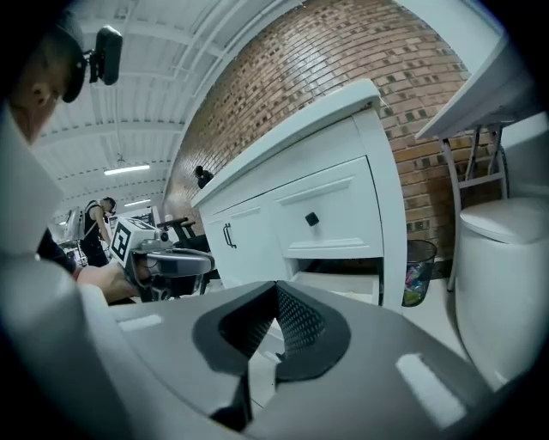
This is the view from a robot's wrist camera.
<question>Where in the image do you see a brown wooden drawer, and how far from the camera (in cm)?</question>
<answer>I can't tell, because I don't see any brown wooden drawer.</answer>
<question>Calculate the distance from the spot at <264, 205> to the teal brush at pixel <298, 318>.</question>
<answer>This image doesn't seem to have a teal brush in it.</answer>
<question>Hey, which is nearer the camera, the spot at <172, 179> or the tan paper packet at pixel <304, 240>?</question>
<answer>No tan paper packet in view, so I can't say.</answer>
